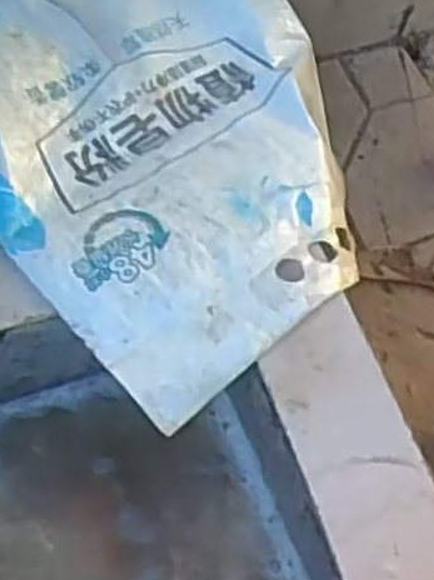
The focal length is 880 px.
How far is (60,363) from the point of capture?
68.9cm

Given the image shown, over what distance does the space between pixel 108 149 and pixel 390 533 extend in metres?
0.368

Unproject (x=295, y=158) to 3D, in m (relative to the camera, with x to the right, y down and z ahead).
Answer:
(0.062, -0.104, 0.687)

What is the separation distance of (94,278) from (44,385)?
12.8cm

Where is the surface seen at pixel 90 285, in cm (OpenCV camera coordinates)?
(-9.0, -0.3, 63.2)

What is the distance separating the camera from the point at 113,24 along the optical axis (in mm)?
770

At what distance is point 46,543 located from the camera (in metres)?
0.672

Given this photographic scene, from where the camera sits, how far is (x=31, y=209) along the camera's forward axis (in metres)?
0.679

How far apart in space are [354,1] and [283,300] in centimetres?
41.6

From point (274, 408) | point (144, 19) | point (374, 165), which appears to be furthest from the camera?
point (374, 165)

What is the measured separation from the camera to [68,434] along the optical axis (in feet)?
2.333

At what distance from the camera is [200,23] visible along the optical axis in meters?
0.780

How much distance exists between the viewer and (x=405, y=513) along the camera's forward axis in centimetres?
55.9

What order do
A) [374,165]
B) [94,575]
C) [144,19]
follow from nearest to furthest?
[94,575] < [144,19] < [374,165]

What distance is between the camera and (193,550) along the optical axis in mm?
670

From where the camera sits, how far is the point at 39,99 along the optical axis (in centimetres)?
72.5

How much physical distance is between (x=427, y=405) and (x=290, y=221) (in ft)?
0.663

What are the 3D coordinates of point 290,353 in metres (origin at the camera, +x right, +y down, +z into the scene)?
(0.051, 0.043, 0.610)

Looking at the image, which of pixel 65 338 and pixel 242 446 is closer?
pixel 65 338

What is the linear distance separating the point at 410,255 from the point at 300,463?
0.307 m

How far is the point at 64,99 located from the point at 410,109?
38.1 cm

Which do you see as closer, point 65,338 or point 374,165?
point 65,338

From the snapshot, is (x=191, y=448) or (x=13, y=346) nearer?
(x=13, y=346)
